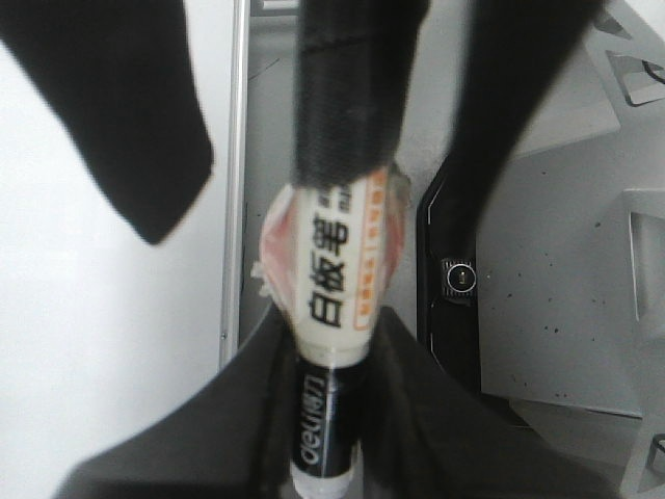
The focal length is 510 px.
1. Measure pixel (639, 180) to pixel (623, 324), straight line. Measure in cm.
14.8 centimeters
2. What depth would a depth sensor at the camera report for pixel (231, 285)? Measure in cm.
42.1 centimeters
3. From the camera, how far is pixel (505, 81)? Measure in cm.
6.7 centimeters
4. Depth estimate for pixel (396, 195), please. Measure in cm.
9.4 centimeters
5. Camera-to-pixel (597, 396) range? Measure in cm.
56.3 centimeters
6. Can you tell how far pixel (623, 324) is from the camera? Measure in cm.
52.8 centimeters
